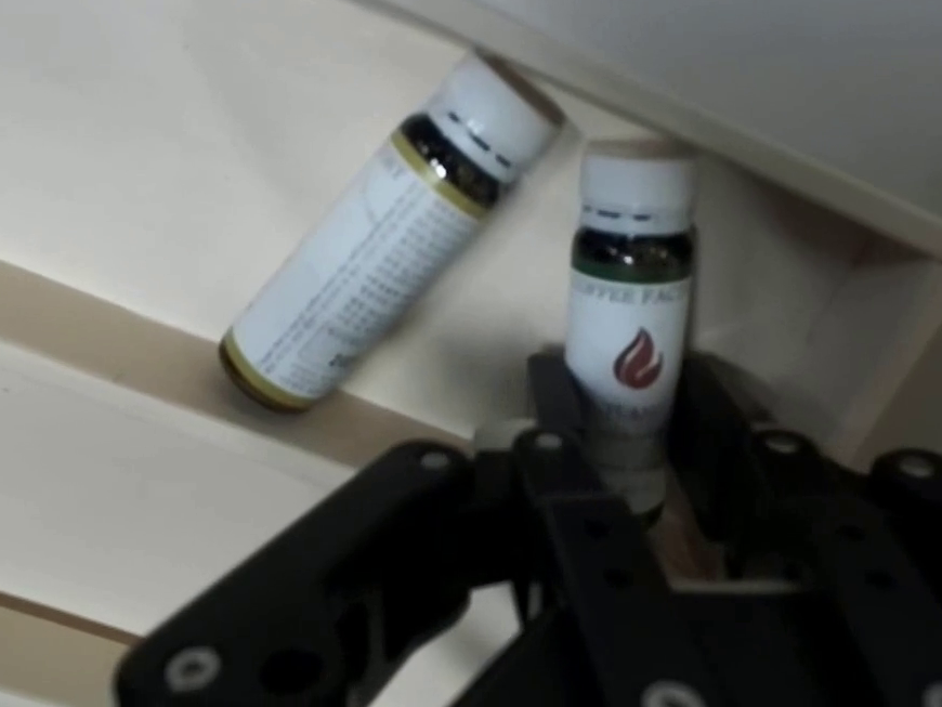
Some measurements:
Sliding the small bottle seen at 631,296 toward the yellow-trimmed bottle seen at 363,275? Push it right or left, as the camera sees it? Left.
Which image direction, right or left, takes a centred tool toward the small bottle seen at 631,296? Right.
